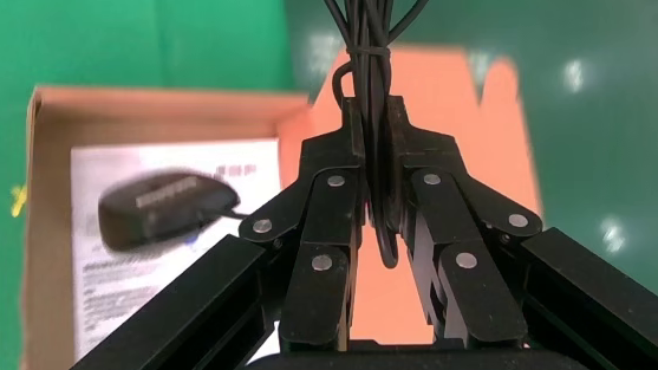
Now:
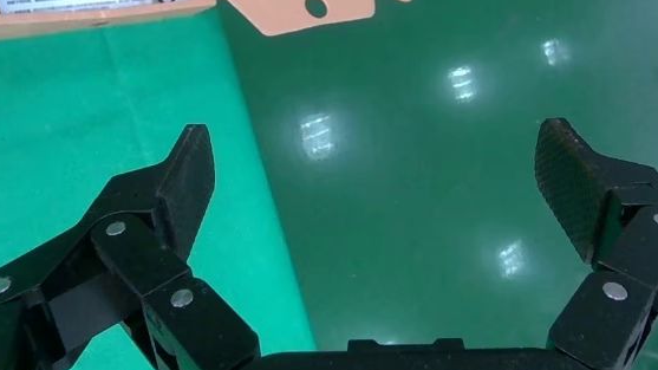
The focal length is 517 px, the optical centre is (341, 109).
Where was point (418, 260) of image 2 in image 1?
out of view
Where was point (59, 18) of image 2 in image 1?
out of view
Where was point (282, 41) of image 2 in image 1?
out of view
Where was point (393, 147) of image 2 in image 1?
out of view
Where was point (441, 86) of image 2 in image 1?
out of view
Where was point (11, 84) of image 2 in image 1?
out of view
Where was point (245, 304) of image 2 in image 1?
out of view
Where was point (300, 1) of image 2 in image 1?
out of view
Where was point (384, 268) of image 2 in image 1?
out of view
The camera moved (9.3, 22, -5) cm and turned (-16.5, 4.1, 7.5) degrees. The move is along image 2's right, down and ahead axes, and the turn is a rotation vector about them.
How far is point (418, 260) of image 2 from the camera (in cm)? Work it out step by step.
Same point in image 1: out of view, so can't triangulate
Depth by eye ≈ 63.9 cm
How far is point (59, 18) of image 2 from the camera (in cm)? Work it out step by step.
Same point in image 1: out of view, so can't triangulate
Depth by eye ≈ 36.0 cm
